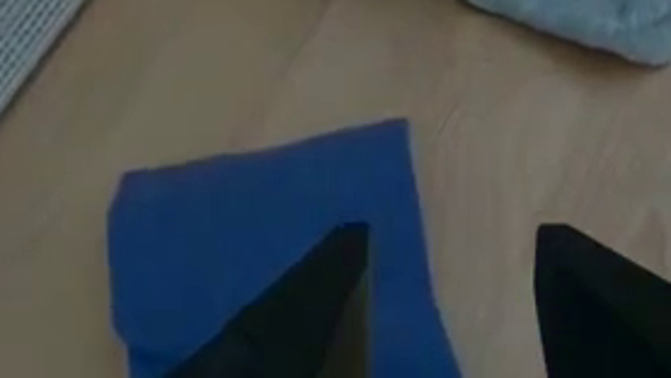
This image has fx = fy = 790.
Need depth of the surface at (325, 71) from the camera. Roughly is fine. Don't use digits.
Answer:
Twenty-four centimetres
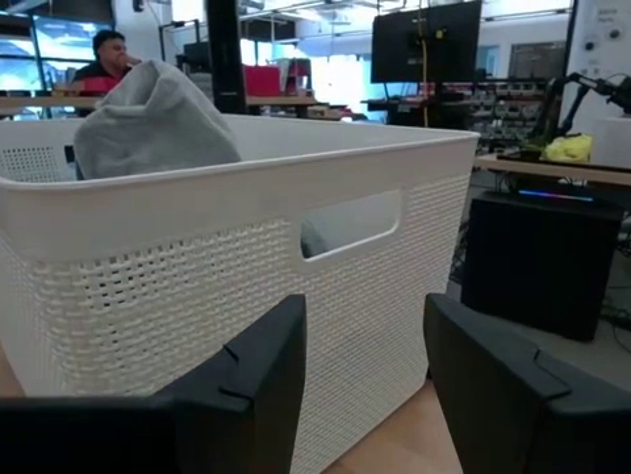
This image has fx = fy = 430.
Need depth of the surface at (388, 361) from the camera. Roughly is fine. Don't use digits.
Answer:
Thirty-one centimetres
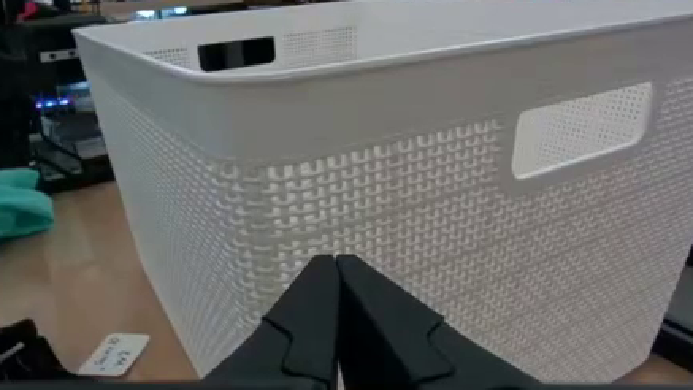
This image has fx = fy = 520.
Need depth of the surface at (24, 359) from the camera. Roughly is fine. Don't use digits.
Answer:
Thirty-three centimetres
